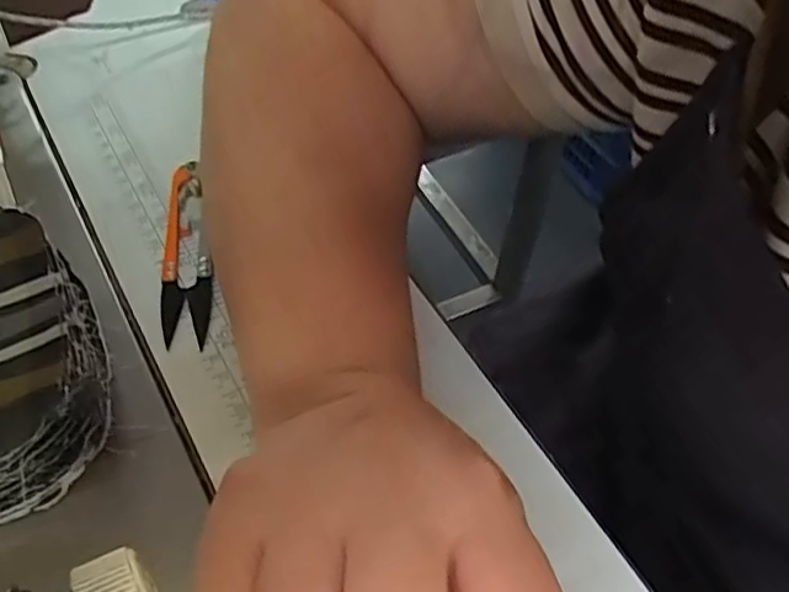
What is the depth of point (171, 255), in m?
0.32
